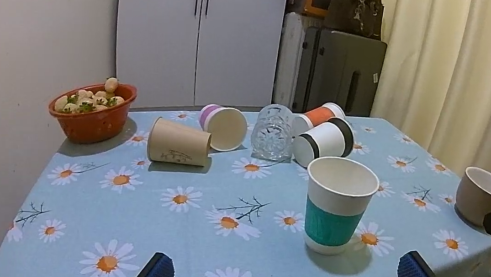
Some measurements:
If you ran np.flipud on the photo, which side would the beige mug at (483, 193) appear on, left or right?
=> Right
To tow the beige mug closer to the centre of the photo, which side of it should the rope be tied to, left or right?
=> Left
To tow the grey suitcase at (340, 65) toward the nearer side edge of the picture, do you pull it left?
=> No
